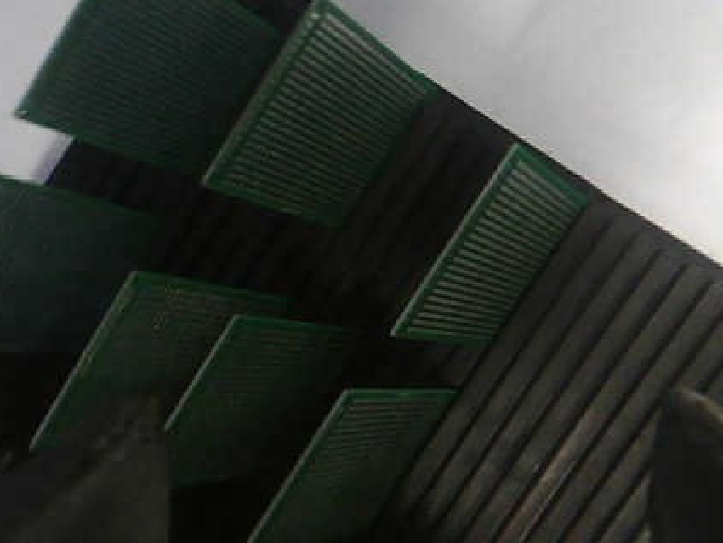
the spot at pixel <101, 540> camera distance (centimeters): 9.1
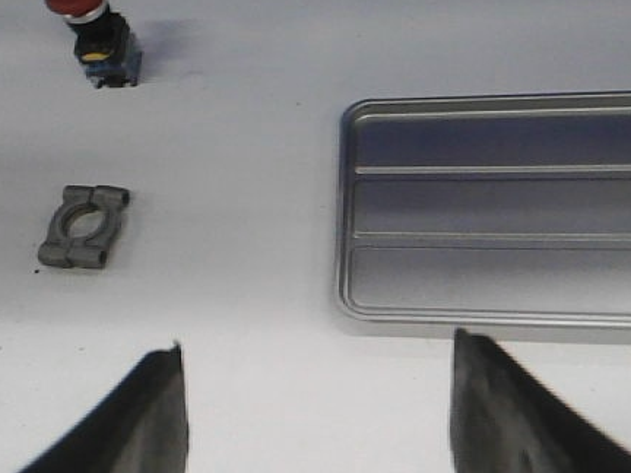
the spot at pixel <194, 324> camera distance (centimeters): 39.6
